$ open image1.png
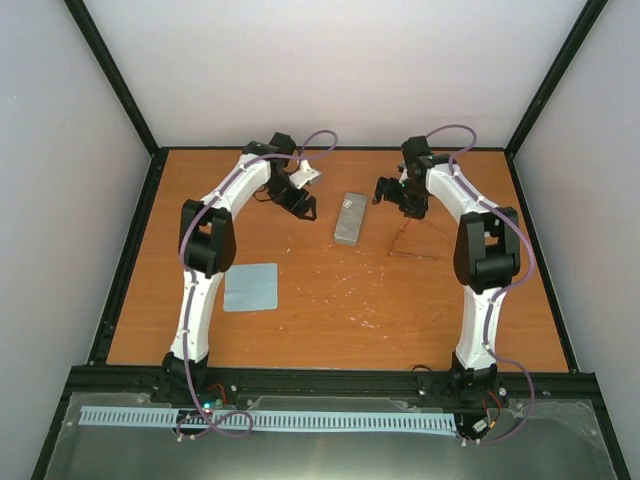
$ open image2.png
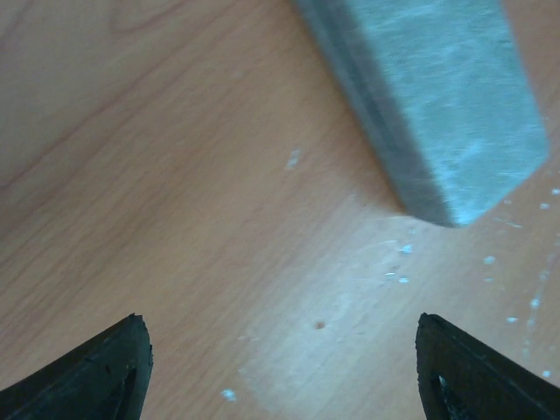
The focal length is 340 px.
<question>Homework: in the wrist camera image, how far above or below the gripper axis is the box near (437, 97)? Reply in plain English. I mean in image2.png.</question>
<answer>About 56 mm up.</answer>
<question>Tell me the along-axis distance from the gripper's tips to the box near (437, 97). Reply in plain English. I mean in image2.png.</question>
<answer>71 mm in the pointing direction.</answer>
